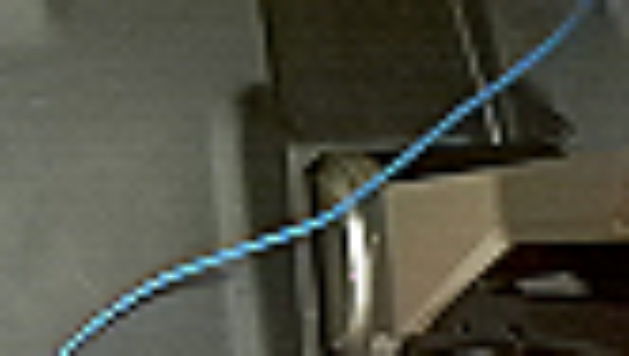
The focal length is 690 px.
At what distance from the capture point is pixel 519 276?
0.318 m

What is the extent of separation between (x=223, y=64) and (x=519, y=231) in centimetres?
23.7

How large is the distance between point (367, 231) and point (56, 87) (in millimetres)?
203

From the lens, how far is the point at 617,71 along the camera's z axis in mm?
561

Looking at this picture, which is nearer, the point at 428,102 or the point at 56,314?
the point at 56,314

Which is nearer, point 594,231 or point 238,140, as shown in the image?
point 594,231

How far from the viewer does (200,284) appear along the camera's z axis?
39.8cm

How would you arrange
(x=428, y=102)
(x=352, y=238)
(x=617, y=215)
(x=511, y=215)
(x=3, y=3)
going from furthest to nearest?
(x=428, y=102) > (x=3, y=3) > (x=352, y=238) > (x=511, y=215) > (x=617, y=215)

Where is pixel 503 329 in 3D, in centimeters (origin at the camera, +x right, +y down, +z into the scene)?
(8.2, 6.5, 30.0)

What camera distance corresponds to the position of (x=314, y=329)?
387 mm

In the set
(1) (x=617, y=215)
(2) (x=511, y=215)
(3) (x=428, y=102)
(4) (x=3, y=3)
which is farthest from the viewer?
(3) (x=428, y=102)

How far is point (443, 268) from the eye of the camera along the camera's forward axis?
311mm

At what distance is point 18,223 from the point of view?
388 mm

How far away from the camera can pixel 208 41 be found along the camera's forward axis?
439 mm

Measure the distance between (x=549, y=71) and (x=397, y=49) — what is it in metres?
0.125

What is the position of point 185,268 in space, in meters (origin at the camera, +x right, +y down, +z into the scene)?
(-0.068, 0.048, 0.377)

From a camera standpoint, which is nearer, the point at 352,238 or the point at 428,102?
the point at 352,238

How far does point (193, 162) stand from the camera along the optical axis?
418mm

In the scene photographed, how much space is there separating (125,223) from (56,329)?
6.4 centimetres

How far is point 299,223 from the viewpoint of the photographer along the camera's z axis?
385 mm

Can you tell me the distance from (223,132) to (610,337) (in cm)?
25.5

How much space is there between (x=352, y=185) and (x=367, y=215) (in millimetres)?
23

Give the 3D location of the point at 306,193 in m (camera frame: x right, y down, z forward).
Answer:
(-0.004, 0.008, 0.391)
